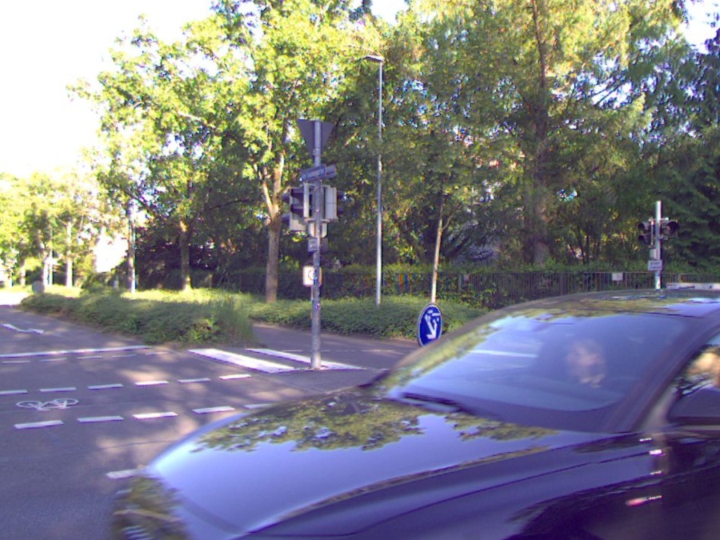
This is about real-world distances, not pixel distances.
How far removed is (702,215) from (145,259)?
4189 centimetres

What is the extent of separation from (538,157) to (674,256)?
6.07 m

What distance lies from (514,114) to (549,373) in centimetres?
2551

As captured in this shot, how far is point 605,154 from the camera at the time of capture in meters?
29.2

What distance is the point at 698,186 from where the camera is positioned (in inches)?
1250

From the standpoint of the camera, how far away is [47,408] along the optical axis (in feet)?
31.5

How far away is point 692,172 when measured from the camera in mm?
29663

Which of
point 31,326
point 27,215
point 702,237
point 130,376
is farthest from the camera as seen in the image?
point 27,215

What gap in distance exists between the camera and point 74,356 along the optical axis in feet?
49.3

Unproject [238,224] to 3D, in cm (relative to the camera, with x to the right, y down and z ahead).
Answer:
(-776, -276, 4982)

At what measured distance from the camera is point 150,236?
57.7m

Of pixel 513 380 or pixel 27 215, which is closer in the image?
pixel 513 380

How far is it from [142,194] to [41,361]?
123 ft

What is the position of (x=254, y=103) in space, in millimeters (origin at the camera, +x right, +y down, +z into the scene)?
(-3579, -5417, 26633)

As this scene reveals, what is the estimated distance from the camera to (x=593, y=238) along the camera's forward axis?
172 feet

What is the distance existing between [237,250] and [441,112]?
1013 inches

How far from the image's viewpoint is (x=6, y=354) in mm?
15393

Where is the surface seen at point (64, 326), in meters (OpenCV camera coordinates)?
(-8.44, 1.53, 22.30)

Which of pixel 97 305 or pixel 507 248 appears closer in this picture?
pixel 97 305

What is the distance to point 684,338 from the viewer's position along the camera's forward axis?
456 centimetres

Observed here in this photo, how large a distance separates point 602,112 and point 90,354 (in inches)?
705

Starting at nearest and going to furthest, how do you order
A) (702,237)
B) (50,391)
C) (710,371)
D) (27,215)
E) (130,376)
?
(710,371), (50,391), (130,376), (702,237), (27,215)

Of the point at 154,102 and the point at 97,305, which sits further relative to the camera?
the point at 154,102
